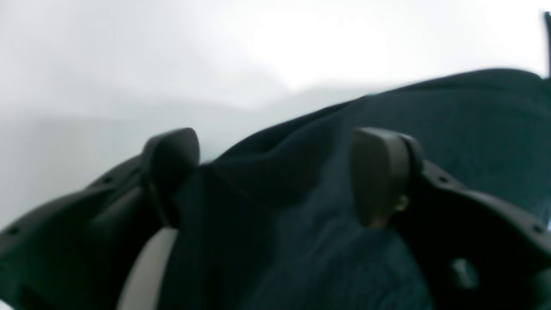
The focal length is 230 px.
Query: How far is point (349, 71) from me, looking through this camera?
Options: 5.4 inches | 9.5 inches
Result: 5.4 inches
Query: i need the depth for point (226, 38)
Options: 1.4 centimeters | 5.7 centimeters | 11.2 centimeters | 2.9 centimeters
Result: 11.2 centimeters
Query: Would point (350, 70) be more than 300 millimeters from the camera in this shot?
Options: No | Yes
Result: No
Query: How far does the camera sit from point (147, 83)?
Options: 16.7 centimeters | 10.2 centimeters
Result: 10.2 centimeters
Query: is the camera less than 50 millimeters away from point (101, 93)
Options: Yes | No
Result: No
